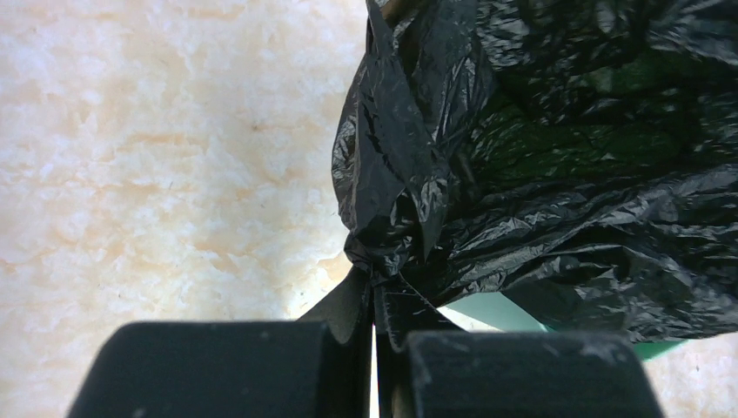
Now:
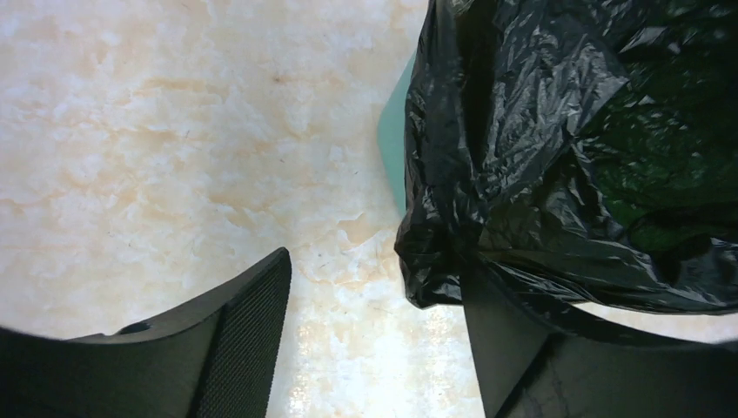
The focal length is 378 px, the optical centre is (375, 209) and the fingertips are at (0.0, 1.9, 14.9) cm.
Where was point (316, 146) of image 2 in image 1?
[294, 190]
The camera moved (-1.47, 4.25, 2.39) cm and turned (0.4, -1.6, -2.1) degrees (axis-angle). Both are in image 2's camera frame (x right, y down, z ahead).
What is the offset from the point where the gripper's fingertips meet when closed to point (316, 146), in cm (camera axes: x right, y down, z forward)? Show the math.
In image 1: (294, 190)
Lens distortion: small
Without the rotation = (294, 190) rotated by (-0.4, 1.6, 2.1) degrees = (306, 190)
Disparity in y = 190 - 146 = 44 px
Pixels from centre = 190 - 209 = -19 px
Depth = (focal length * move down - pixels from centre * move ahead) / disparity = (378 * 4.25 - (-19) * 2.39) / 44 = (1606.5 - (-45.41)) / 44 = 1651.91 / 44 = 37.5 cm
Right of the camera = (x - centre x) * depth / focal length = (316 - 375) * 37.5 / 378 = -5.9 cm
Down from the camera = (y - centre y) * depth / focal length = (146 - 209) * 37.5 / 378 = -6.2 cm
Offset = (right, down, depth) - fingertips = (-5.9, -6.2, 37.5) - (0.0, 1.9, 14.9) = (-5.9, -8.1, 22.6) cm
Is that point where the fingertips would close? no
